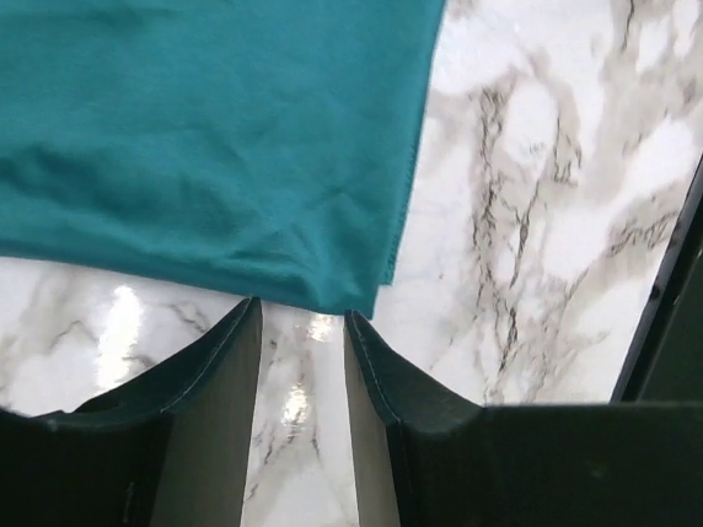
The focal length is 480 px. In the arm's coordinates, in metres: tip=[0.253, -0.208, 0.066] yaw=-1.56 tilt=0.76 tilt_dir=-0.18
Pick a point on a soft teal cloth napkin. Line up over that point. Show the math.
Soft teal cloth napkin: pixel (202, 123)
Spot straight below the gripper: (285, 297)
Offset right in the image ≈ -0.030 m
Offset up in the image ≈ 0.065 m
Image right, in the arm's axes = (cos(yaw), sin(yaw)) = (cos(-1.56), sin(-1.56)) = (0.011, -1.000)
Image up, in the arm's axes = (-sin(yaw), cos(yaw)) = (1.000, 0.011)
Move = offset right · image right + offset up · image up = -0.030 · (0.011, -1.000) + 0.065 · (1.000, 0.011) = (0.065, 0.031) m
Goal = tip + move = (0.253, -0.208) + (0.065, 0.031) = (0.318, -0.177) m
Length of the move = √(0.065² + 0.031²) = 0.072 m
Lined up to begin with (within 0.02 m)? 0.072 ≥ 0.02, so no
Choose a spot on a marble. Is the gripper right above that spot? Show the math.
Marble: pixel (565, 132)
Spot straight below the gripper: (285, 297)
Offset right in the image ≈ 0.124 m
Offset up in the image ≈ 0.068 m
Image right, in the arm's axes = (cos(yaw), sin(yaw)) = (cos(-1.56), sin(-1.56)) = (0.011, -1.000)
Image up, in the arm's axes = (-sin(yaw), cos(yaw)) = (1.000, 0.011)
Move = offset right · image right + offset up · image up = 0.124 · (0.011, -1.000) + 0.068 · (1.000, 0.011) = (0.069, -0.123) m
Goal = tip + move = (0.253, -0.208) + (0.069, -0.123) = (0.322, -0.331) m
Length of the move = √(0.069² + (-0.123)²) = 0.141 m
Lined up (within 0.02 m)? 0.141 ≥ 0.02, so no
